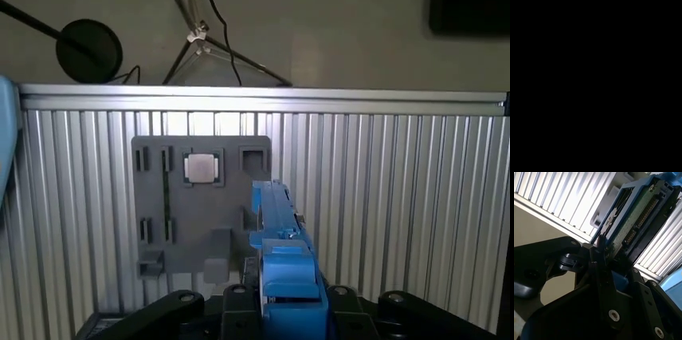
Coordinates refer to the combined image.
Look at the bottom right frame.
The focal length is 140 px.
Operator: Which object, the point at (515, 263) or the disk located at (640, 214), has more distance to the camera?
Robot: disk located at (640, 214)
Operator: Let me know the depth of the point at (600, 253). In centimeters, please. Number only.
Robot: 12
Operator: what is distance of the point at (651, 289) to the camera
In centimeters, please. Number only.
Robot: 11
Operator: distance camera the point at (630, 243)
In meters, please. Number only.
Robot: 0.12
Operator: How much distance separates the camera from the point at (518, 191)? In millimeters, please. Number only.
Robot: 453
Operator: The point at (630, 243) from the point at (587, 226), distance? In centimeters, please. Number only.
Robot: 38
